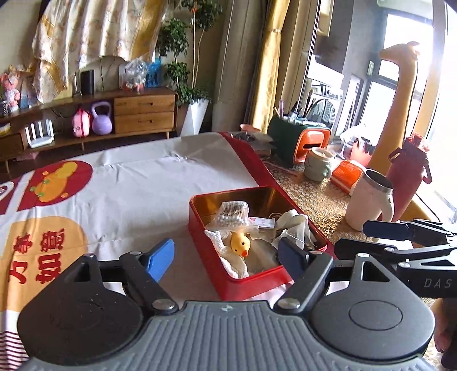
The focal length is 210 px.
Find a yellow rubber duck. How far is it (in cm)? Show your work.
Pixel: (241, 244)
Endpoints: (230, 243), (250, 246)
Size in the image = √((250 − 230)² + (246 − 243)²) = 20 px
Real size ≈ 2.7 cm
Depth = focal length × real size / size in the image = 210 × 2.7 / 20 = 28.4 cm
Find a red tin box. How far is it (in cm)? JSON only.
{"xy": [251, 281], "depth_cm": 24.2}
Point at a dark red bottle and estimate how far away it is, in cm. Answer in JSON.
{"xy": [408, 171], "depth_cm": 36.1}
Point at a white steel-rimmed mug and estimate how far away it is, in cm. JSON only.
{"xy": [368, 200], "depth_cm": 38.6}
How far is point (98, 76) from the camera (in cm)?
139.3
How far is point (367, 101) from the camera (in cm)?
228.6
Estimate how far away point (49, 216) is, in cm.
32.7
